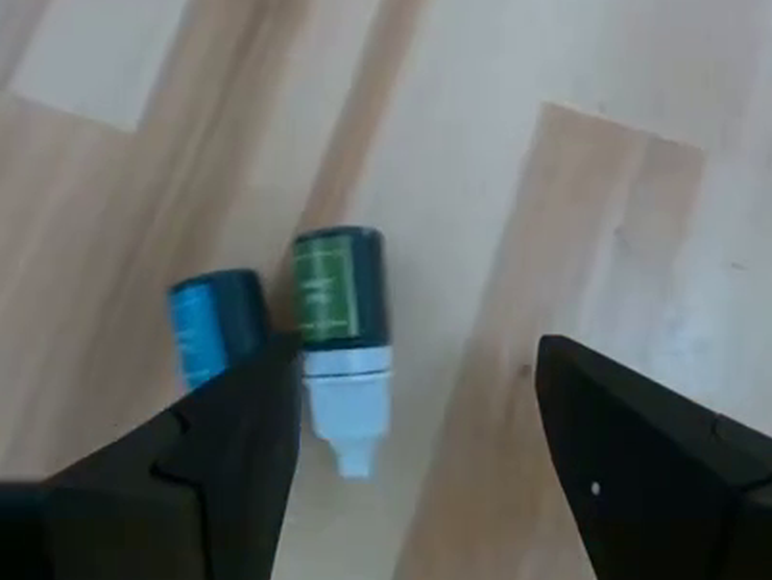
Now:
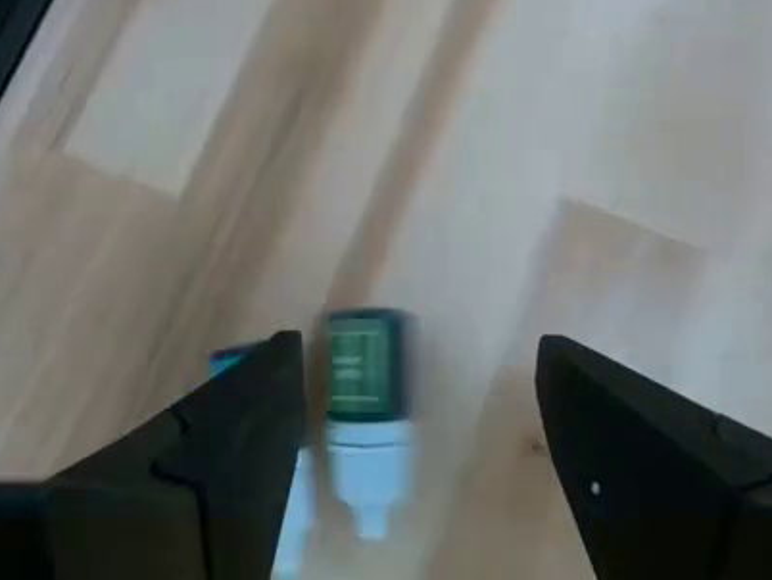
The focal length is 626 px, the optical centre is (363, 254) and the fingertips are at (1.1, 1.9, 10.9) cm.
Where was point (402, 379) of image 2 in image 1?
[380, 296]
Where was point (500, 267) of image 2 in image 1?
[484, 178]
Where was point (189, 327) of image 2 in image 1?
[152, 261]
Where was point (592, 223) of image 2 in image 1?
[581, 130]
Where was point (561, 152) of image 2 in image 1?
[543, 54]
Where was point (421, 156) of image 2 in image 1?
[394, 64]
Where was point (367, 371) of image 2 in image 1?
[337, 294]
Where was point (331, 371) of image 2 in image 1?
[298, 297]
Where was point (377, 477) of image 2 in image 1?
[357, 410]
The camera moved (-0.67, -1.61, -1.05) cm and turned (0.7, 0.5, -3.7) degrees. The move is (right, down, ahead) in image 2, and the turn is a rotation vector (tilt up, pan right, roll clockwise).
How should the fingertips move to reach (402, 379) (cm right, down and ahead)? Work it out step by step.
Same point in image 1: (380, 296)
Lens distortion: small
With the camera's turn undone = (380, 296) rotated by (-0.7, -0.5, 3.7) degrees = (372, 305)
Disparity in y = 305 - 379 = -74 px
Pixels from centre = 305 - 254 = 51 px
Depth = (focal length · move down - pixels from centre · move ahead) / disparity = (626 · (-1.61) - 51 · (-1.05)) / (-74) = (-1007.86 - (-53.55)) / (-74) = -954.31 / (-74) = 12.9 cm
Right of the camera = (x - centre x) · depth / focal length = (402 - 363) · 12.9 / 626 = 0.8 cm
Down from the camera = (y - centre y) · depth / focal length = (379 - 254) · 12.9 / 626 = 2.6 cm
Offset = (right, down, depth) - fingertips = (0.8, 2.6, 12.9) - (1.1, 1.9, 10.9) = (-0.3, 0.7, 2.0) cm
Between the fingers? no
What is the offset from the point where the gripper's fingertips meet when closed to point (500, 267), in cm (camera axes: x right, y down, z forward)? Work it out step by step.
Same point in image 1: (484, 178)
Lens distortion: small
With the camera's turn undone = (484, 178) rotated by (-0.7, -0.5, 3.7) degrees = (483, 194)
Disparity in y = 194 - 267 = -73 px
Pixels from centre = 194 - 254 = -60 px
Depth = (focal length · move down - pixels from centre · move ahead) / disparity = (626 · (-1.61) - (-60) · (-1.05)) / (-73) = (-1007.86 - 63) / (-73) = -1070.86 / (-73) = 14.7 cm
Right of the camera = (x - centre x) · depth / focal length = (500 - 363) · 14.7 / 626 = 3.2 cm
Down from the camera = (y - centre y) · depth / focal length = (267 - 254) · 14.7 / 626 = 0.3 cm
Offset = (right, down, depth) - fingertips = (3.2, 0.3, 14.7) - (1.1, 1.9, 10.9) = (2.1, -1.6, 3.8) cm
Between the fingers? no
